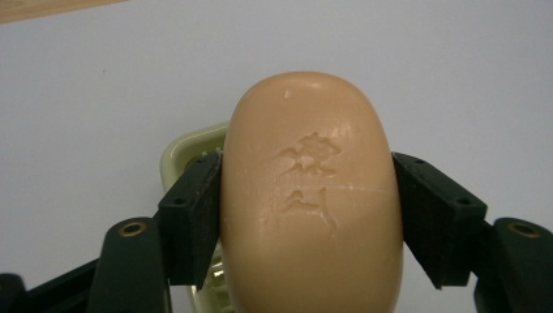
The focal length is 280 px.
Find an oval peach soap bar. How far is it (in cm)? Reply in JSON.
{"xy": [312, 238], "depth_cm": 7.1}
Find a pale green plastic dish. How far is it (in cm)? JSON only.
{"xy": [198, 142], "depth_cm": 16.4}
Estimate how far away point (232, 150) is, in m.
0.085
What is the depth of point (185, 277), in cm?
7.0
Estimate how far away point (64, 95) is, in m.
0.214
